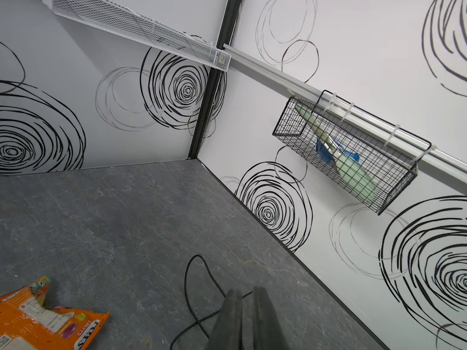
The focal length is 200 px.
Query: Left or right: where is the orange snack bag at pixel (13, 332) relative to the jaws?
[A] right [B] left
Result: B
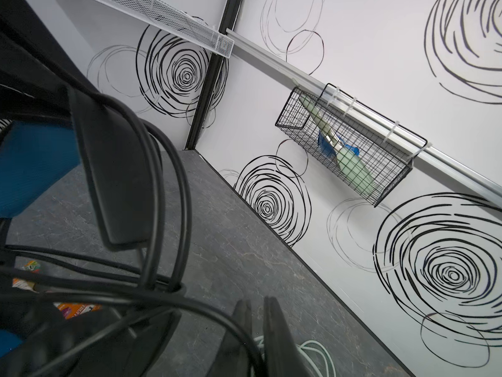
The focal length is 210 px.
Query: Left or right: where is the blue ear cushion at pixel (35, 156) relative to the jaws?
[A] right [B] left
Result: B
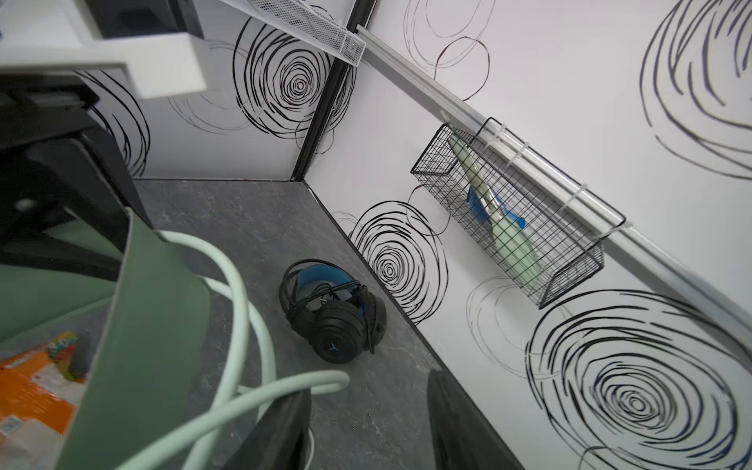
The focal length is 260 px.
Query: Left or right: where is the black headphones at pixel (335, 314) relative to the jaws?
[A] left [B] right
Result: A
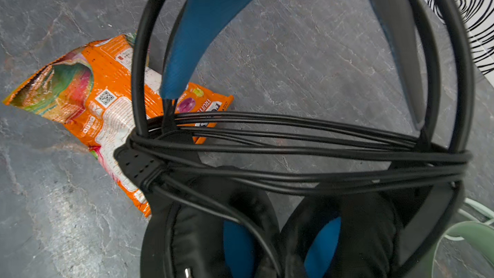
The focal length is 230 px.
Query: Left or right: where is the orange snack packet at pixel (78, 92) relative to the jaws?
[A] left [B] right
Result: A
